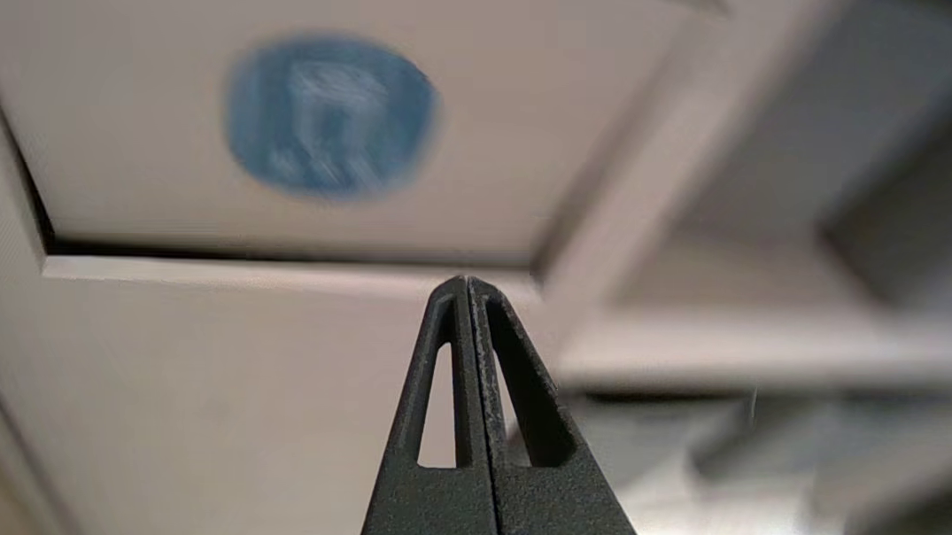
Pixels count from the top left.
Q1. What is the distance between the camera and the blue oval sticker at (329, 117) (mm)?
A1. Close to 273 millimetres.

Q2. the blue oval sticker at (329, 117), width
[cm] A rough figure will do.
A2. It measures about 10 centimetres.

